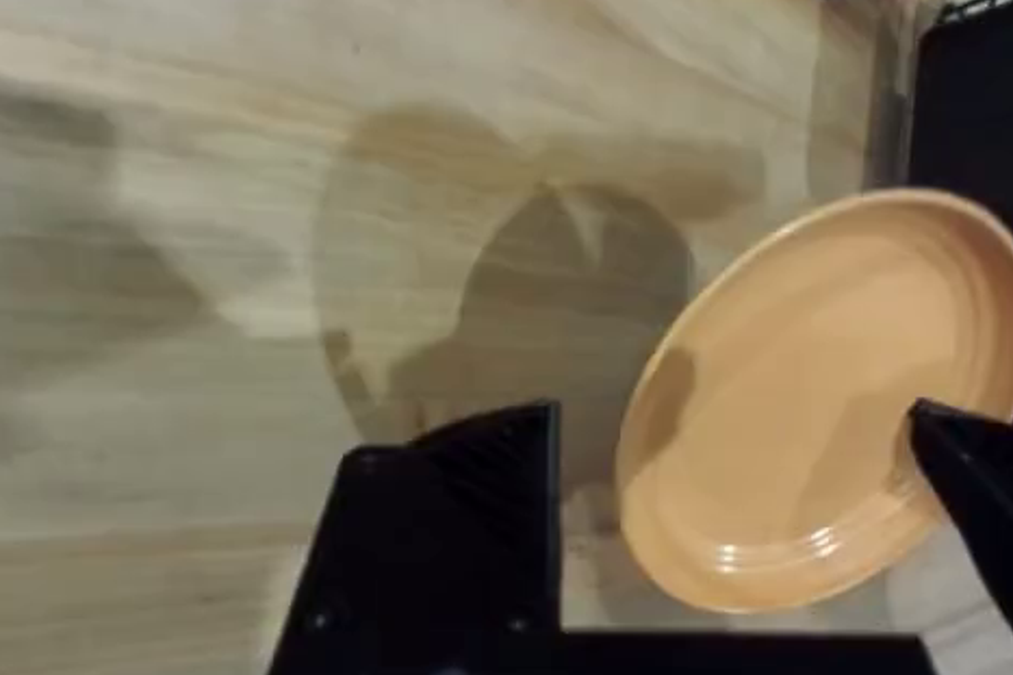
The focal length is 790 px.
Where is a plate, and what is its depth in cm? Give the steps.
Pixel: (829, 400)
Endpoints: (678, 598), (966, 199)
Apparent size = √((966 - 678)² + (598 - 199)²) = 492 px
Actual size ≈ 17.0 cm
Depth = focal length · actual size / apparent size = 790 · 17.0 / 492 = 27.3 cm
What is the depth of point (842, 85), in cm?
51.9
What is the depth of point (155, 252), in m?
0.261
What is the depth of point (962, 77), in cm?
48.7
